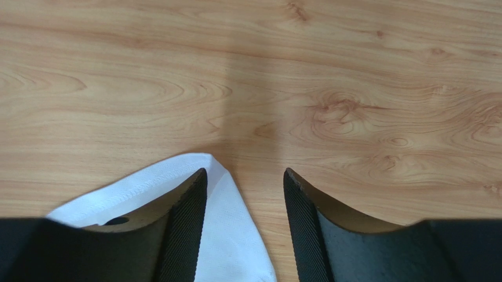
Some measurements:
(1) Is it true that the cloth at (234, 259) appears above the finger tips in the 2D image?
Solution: no
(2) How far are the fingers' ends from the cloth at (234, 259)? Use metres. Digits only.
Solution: 0.095
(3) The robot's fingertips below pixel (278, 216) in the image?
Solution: no
